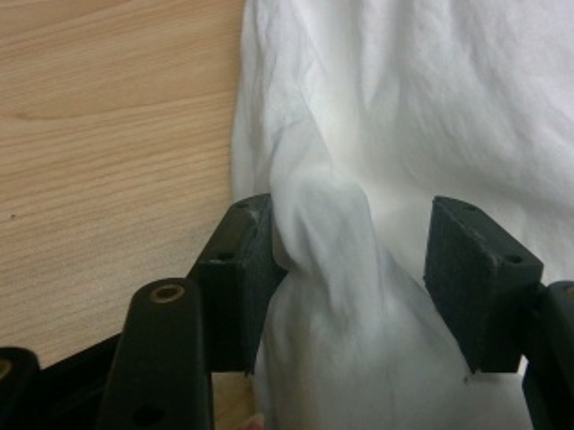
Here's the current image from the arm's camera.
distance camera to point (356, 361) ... 0.086 metres
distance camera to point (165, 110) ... 0.146 metres
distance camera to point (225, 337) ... 0.074 metres
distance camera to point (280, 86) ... 0.126 metres
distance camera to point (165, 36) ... 0.161 metres
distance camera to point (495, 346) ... 0.072 metres
